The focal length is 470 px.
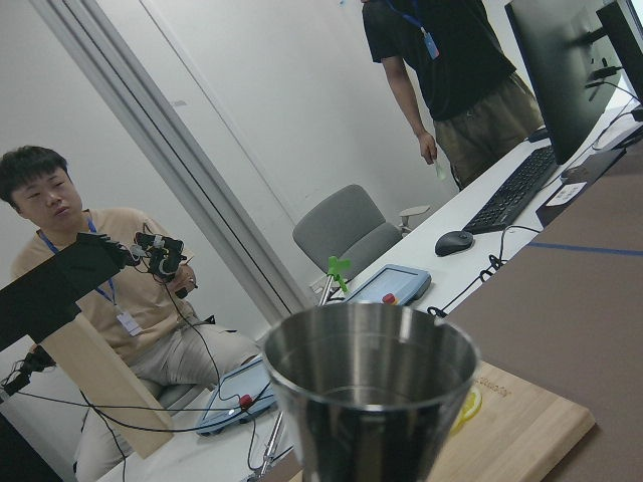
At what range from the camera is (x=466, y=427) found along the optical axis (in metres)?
0.504

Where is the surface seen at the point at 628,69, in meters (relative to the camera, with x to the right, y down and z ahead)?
(0.632, -0.359, 0.958)

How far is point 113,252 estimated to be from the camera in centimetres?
115.7

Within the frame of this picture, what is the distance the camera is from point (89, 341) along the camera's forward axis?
44.95 inches

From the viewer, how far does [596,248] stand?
2.215ft

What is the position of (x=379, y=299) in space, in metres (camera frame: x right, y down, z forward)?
(0.139, 0.137, 1.138)

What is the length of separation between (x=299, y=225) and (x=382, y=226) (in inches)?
15.92

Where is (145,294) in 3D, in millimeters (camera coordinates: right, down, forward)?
(-630, 182, 1663)

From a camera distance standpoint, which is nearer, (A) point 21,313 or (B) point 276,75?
(A) point 21,313

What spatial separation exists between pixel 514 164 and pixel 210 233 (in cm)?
121.4

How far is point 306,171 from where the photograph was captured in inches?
107.22

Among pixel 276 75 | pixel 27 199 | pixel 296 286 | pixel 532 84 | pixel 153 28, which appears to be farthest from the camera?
pixel 276 75

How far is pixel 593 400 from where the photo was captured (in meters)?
0.463

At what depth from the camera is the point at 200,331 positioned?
1567 millimetres

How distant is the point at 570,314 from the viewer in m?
0.589

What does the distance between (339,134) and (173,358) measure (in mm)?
1721

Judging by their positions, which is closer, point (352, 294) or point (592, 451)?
point (592, 451)

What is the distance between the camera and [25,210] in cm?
146.6

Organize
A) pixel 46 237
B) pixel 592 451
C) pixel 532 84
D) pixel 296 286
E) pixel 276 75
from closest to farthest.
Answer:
pixel 592 451 < pixel 296 286 < pixel 532 84 < pixel 46 237 < pixel 276 75

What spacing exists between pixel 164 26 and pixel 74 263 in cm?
176.7

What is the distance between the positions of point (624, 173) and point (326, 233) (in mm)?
1396

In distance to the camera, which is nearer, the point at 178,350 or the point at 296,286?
the point at 296,286

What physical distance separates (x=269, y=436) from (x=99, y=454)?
67.0 cm
